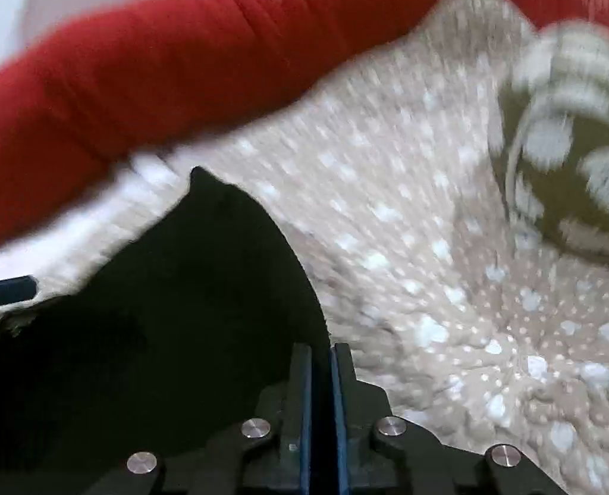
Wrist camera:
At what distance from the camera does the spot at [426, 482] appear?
about 58 millimetres
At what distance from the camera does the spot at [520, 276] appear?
about 189 millimetres
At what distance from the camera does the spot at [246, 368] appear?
about 173 millimetres
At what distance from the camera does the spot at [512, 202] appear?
about 226 millimetres
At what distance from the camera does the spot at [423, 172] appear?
about 274 millimetres
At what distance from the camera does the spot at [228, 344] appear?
about 186 millimetres
